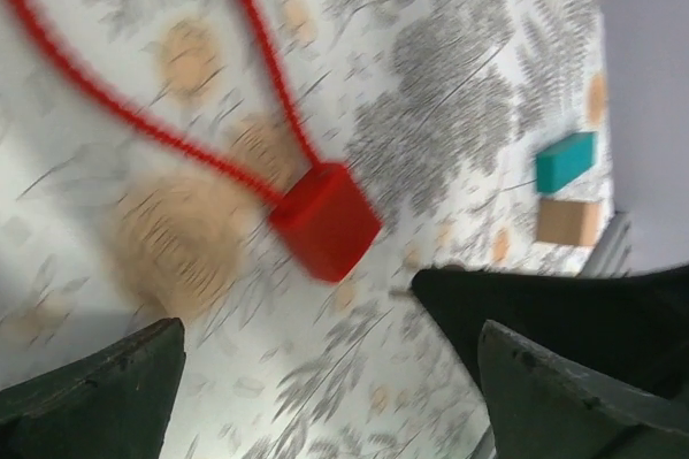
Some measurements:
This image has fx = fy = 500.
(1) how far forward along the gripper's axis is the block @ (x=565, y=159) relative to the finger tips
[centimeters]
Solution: 18 centimeters
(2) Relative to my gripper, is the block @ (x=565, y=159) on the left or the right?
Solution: right
